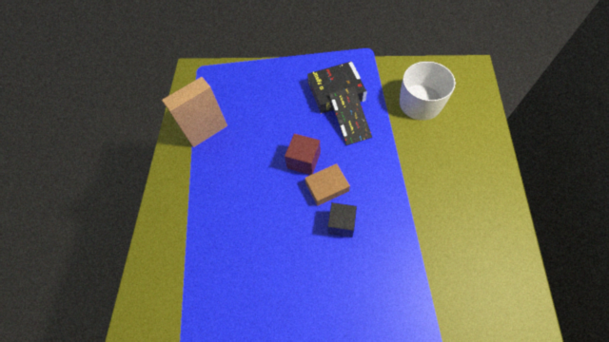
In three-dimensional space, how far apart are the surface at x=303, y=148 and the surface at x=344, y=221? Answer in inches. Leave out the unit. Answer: 6.1
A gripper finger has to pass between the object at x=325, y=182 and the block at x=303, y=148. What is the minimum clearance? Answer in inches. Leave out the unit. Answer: 0.3
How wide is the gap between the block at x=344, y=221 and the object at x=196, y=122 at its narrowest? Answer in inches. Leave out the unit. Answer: 11.2
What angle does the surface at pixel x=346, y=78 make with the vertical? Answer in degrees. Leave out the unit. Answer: 90
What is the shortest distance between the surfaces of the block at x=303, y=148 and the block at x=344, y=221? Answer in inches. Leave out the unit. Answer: 3.1
